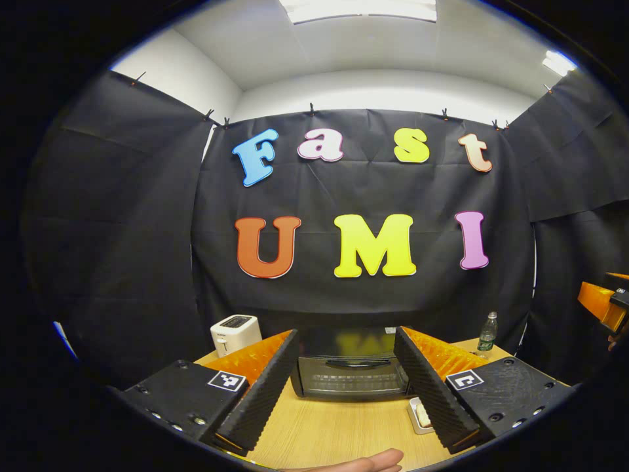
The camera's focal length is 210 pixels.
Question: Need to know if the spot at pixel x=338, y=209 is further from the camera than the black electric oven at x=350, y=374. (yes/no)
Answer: yes

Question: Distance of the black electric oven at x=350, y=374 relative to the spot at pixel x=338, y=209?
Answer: 72.4 cm

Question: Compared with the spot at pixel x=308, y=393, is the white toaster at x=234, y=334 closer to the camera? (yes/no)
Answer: no

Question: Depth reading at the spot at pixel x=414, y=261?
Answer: 77.7 cm

